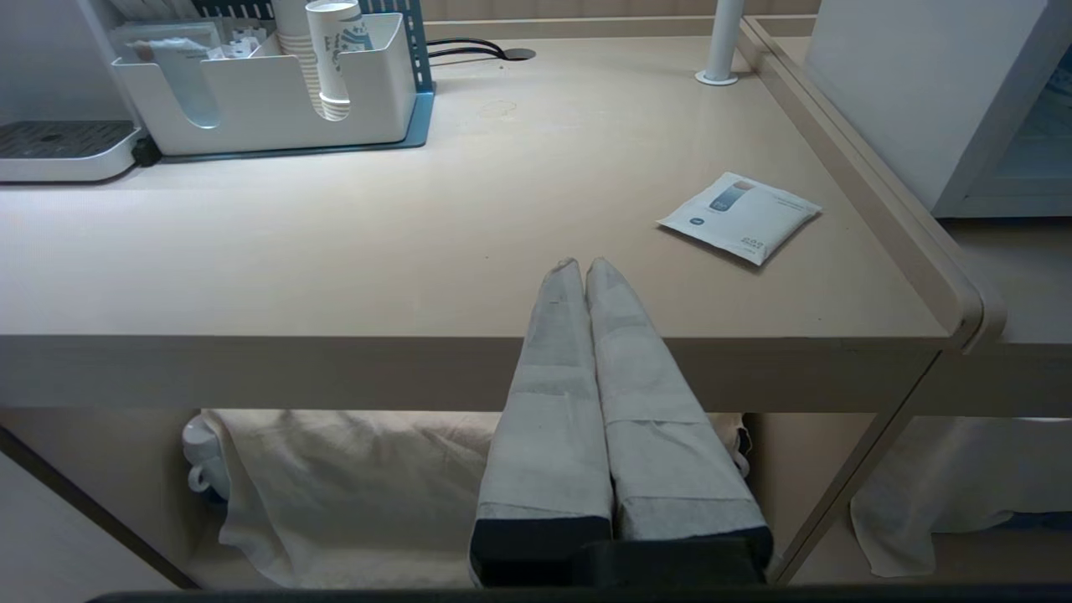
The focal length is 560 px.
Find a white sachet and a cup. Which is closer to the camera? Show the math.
White sachet: at (742, 216), depth ~ 50.2 cm
Cup: at (337, 43), depth ~ 56.5 cm
Depths: 50.2 < 56.5
Answer: white sachet
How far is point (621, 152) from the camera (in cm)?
61.0
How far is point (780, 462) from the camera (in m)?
0.689
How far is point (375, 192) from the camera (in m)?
0.562
